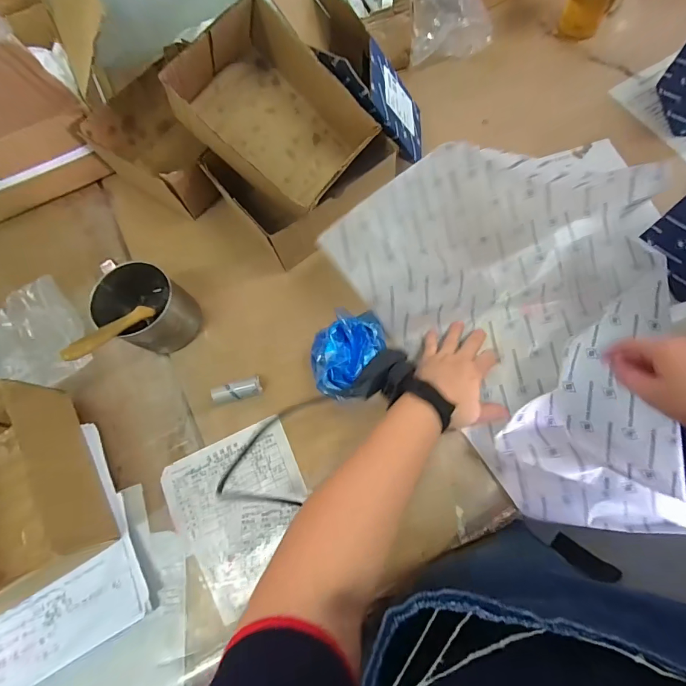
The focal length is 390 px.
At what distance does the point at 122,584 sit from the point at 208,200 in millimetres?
461

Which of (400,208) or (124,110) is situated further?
(124,110)

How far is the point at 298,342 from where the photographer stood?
1.684ft

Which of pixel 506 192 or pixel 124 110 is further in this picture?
pixel 124 110

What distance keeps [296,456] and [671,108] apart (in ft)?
2.460

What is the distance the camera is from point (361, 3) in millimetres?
600

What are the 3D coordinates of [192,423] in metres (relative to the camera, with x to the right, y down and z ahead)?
(-0.181, 0.097, 0.502)

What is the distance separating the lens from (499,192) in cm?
47.1

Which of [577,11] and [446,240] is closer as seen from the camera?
[446,240]

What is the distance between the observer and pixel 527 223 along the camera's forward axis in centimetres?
47.5

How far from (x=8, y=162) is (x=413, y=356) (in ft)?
2.358

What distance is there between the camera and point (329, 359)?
448 mm

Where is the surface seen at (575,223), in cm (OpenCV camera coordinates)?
(29.9, -15.4, 47.2)

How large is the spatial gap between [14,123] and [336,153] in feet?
1.258

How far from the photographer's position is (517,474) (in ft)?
1.430

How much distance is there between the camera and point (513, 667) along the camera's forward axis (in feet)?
0.578

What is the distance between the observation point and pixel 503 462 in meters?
0.439

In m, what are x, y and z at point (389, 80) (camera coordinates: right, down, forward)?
(0.062, -0.339, 0.481)

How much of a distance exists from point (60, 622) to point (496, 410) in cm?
51.7

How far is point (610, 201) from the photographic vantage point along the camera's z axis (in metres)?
0.457

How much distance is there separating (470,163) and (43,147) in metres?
0.705
